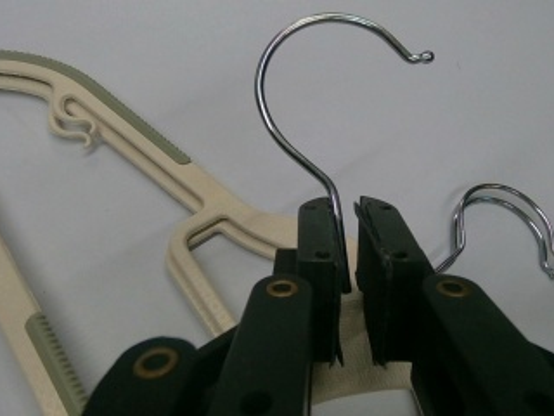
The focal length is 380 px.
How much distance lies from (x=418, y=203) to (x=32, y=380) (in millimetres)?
167

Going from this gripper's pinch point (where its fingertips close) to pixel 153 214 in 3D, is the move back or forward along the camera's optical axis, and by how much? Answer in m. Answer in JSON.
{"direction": "forward", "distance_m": 0.051}

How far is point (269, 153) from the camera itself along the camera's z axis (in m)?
0.183

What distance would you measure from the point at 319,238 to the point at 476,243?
0.117 metres

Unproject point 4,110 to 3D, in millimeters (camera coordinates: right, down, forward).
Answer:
(-126, -45, 183)

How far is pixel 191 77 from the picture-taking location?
0.202m

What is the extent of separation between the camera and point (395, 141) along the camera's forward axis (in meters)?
0.193

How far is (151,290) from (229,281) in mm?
30

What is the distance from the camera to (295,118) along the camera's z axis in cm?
19.4

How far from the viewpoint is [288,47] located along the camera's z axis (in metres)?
0.219

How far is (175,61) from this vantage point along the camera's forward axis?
20.6cm

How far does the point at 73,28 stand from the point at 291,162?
142 mm

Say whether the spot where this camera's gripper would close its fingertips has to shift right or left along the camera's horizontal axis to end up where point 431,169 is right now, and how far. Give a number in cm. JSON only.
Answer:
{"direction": "right", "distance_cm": 6.1}

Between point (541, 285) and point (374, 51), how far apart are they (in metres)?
0.157

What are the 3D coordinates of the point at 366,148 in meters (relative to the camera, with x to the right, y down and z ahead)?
(0.046, -0.031, 0.190)

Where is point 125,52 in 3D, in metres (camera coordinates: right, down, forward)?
(-0.080, -0.083, 0.206)

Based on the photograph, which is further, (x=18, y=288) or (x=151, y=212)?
(x=151, y=212)

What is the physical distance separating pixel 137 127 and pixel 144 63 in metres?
0.048

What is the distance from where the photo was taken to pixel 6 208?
16.0 cm

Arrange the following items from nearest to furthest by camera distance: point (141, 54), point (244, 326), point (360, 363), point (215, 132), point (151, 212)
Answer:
point (244, 326) < point (360, 363) < point (151, 212) < point (215, 132) < point (141, 54)

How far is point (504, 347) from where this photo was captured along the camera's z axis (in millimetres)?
54

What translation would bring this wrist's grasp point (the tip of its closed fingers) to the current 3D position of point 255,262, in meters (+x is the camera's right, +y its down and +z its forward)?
(-0.027, 0.015, 0.045)

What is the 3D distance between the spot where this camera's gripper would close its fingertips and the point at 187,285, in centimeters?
6.8

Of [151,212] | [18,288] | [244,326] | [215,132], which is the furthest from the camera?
[215,132]

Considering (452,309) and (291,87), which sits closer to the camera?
(452,309)

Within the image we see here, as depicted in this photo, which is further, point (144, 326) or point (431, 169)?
point (431, 169)

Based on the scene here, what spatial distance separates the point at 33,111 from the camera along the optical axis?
18.4cm
